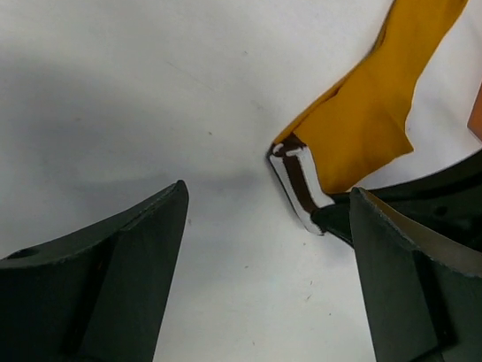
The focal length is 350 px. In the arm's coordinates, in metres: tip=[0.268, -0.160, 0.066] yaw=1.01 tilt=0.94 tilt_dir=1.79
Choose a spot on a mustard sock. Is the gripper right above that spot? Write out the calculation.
Mustard sock: pixel (352, 127)
Spot straight below the gripper: (197, 162)
Error right in the image: about 0.129 m
Error up in the image: about 0.003 m
Image right, in the arm's axes = (cos(yaw), sin(yaw)) = (cos(1.01), sin(1.01)) = (0.532, 0.847)
Image up, in the arm's axes = (-sin(yaw), cos(yaw)) = (-0.847, 0.532)
Move = error right * image right + error up * image up = 0.129 * (0.532, 0.847) + 0.003 * (-0.847, 0.532) = (0.066, 0.111) m
Goal = tip + move = (0.268, -0.160) + (0.066, 0.111) = (0.334, -0.049) m
Distance to move = sqrt(0.066^2 + 0.111^2) = 0.129 m
Lined up (within 0.02 m)? 0.129 >= 0.02, so no
